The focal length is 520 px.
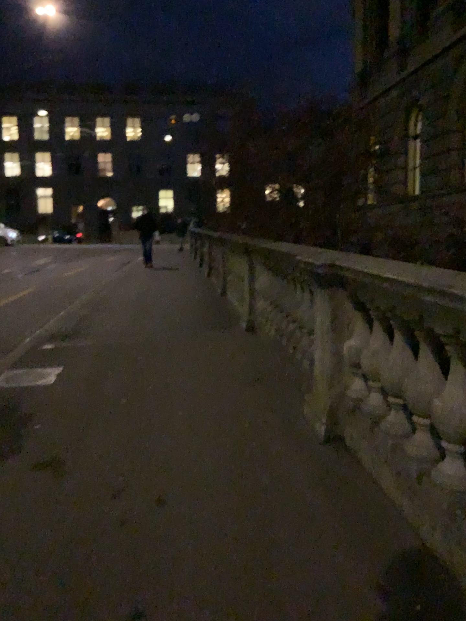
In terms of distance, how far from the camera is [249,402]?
12.3ft

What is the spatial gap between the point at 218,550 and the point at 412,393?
1042mm

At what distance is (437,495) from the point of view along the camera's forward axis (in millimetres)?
2000

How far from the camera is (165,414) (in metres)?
3.58

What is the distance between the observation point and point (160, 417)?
354 centimetres

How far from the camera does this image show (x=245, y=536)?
2148mm

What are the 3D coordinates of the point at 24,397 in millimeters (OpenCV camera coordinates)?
(-1624, 737, 4070)

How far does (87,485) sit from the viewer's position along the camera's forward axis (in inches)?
104

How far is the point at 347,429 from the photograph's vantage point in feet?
9.62

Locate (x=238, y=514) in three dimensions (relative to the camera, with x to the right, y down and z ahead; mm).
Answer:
(26, 935, 2311)

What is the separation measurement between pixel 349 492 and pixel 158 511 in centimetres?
89

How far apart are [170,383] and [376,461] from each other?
2141mm

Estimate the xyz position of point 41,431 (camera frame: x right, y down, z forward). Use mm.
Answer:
(-1238, 832, 3379)

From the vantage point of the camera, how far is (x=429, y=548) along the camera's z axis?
6.36 ft

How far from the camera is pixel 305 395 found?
3496mm

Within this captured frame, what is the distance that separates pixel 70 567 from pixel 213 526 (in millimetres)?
591

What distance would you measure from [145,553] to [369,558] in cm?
87
